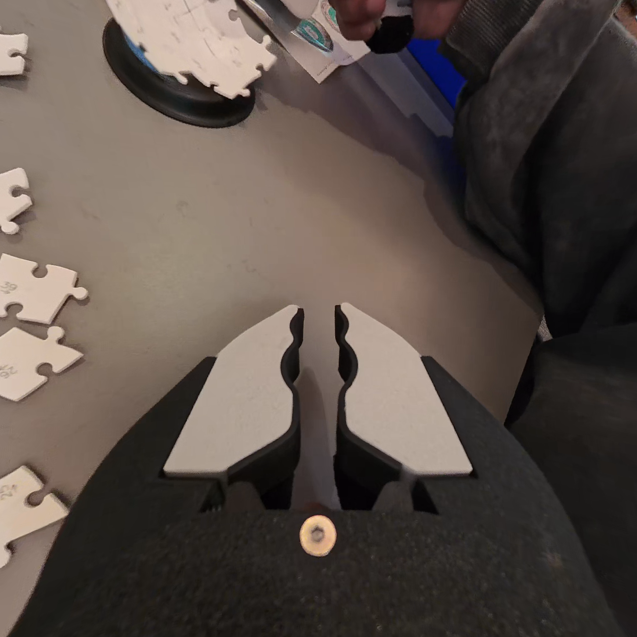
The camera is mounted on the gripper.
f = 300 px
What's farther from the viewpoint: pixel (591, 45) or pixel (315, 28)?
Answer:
Pixel (315, 28).
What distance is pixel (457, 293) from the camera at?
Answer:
It's 26.3 cm away.
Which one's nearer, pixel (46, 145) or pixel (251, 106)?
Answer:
Pixel (46, 145), by the look of it.
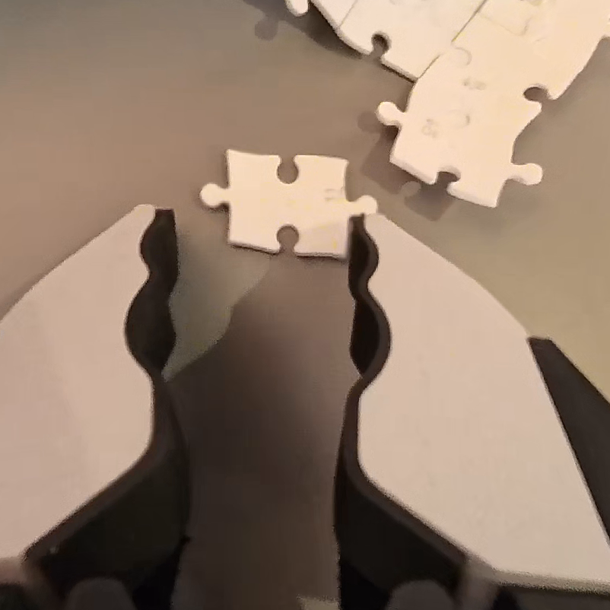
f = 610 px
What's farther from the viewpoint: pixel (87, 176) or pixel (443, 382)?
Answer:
Pixel (87, 176).
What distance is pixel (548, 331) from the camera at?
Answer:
It's 15.6 cm away.
